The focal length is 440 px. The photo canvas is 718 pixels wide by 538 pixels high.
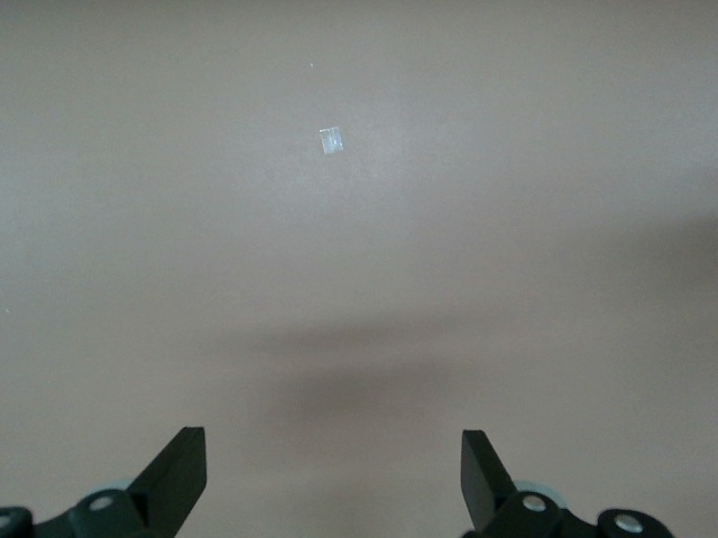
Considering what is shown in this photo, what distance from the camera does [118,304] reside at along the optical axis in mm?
562

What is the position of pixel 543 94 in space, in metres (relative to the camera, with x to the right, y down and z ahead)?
(0.224, -0.222, 0.534)

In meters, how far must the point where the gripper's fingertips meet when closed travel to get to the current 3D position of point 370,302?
0.400

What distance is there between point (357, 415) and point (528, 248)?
31.3 cm

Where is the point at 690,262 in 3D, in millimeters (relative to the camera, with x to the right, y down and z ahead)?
(425, -14, 558)

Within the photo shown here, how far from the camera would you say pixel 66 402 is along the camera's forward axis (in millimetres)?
577

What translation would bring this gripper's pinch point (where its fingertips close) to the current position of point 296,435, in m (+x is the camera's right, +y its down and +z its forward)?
(-0.078, 0.155, 0.418)

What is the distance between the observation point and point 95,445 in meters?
0.583

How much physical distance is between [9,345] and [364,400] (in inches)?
18.63

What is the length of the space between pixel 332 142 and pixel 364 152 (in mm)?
41

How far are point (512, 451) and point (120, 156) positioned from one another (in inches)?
25.16

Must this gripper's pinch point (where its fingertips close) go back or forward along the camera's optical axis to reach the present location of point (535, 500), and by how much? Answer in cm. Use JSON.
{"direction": "back", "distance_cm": 6.1}

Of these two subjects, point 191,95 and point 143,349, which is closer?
point 191,95

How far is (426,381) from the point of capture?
57.4 centimetres

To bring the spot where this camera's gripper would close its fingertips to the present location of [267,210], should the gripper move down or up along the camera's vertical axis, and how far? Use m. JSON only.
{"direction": "up", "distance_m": 0.143}

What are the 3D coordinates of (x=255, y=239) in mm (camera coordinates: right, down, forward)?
(-136, -44, 553)

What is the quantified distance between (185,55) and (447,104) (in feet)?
1.070

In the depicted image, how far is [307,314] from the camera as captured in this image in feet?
1.851

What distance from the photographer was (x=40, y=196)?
1.793 ft

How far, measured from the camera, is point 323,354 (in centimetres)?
57.0

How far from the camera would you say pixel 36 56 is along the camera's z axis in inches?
20.77

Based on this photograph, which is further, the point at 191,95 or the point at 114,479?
the point at 114,479

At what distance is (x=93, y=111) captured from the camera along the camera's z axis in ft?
1.755

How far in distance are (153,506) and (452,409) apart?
0.511 metres

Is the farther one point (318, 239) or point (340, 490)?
point (340, 490)
